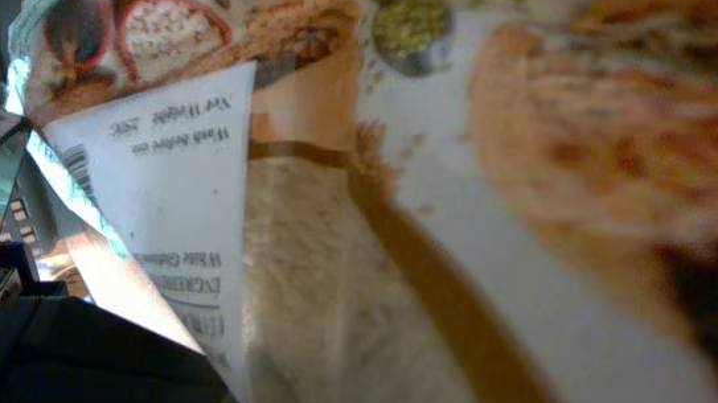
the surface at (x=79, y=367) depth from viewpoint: 10.0 cm.
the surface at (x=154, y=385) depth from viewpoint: 10.5 cm.
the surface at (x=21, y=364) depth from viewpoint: 9.6 cm.
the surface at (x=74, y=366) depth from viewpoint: 10.0 cm.
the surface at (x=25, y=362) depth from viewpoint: 9.7 cm.
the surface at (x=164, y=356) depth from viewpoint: 11.2 cm.
